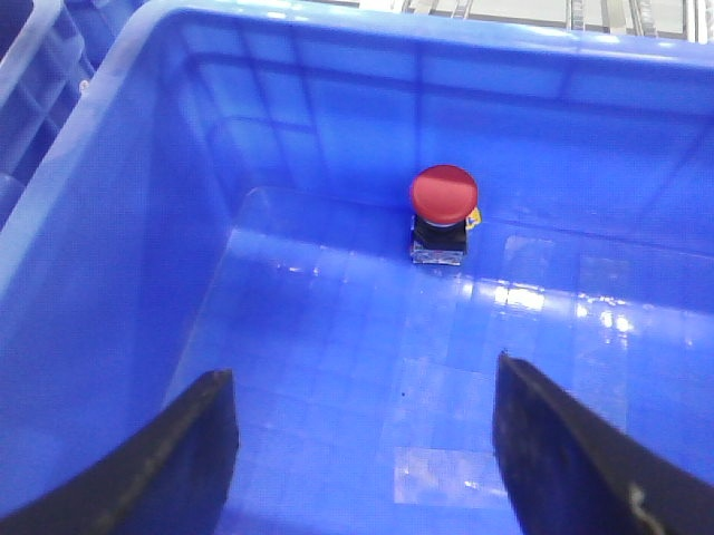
From the viewpoint of this photo, the red button at [444, 192] is 304 mm away.
The span of the red button at [444, 192] from edge to edge is 36 mm.
The distance from the camera to the crate at [212, 217] is 364 mm.
